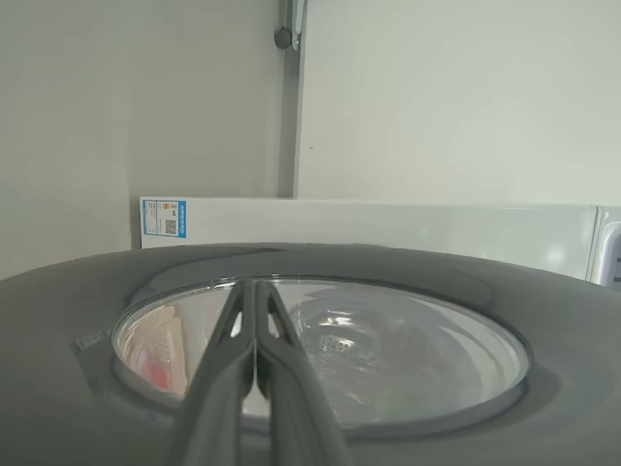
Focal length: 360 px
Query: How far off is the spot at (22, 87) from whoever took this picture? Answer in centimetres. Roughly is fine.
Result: roughly 40 centimetres
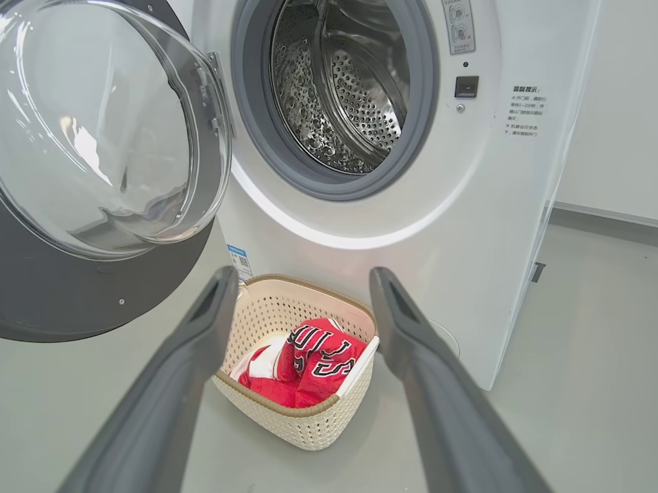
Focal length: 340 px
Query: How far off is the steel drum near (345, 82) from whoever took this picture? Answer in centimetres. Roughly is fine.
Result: roughly 43 centimetres
